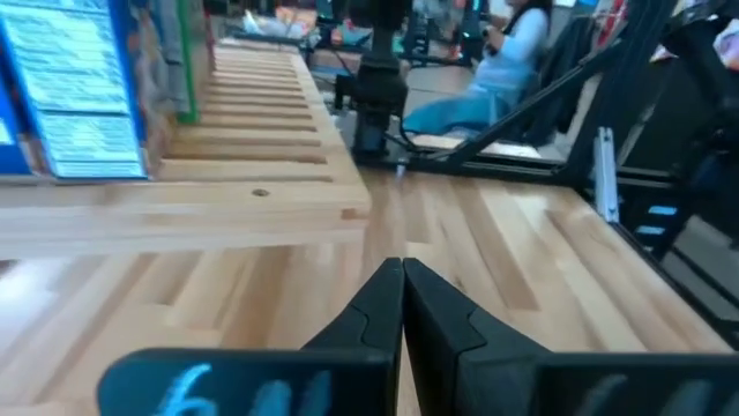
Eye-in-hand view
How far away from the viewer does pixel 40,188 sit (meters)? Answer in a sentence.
Pixel 40,188 lies at roughly 0.168 meters from the camera.
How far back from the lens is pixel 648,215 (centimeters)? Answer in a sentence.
In this image, the depth of pixel 648,215 is roughly 67.5 centimeters.
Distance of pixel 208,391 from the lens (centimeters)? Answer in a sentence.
Pixel 208,391 sits 3.6 centimeters from the camera.
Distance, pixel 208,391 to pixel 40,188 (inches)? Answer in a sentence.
Pixel 208,391 and pixel 40,188 are 7.5 inches apart.
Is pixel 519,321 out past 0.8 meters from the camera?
No
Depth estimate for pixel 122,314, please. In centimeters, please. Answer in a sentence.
Seen from the camera, pixel 122,314 lies at a depth of 31.7 centimeters.
